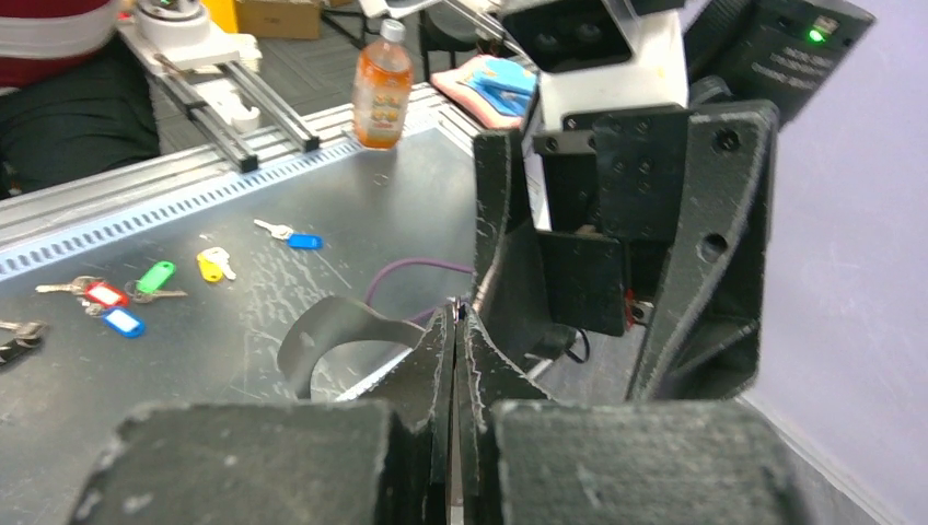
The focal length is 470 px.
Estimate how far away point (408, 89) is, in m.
0.731
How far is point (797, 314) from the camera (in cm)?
62.9
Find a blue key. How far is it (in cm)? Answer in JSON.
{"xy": [301, 241], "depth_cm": 64.5}
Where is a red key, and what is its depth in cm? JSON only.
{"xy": [101, 292], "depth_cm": 53.3}
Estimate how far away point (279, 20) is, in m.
2.322
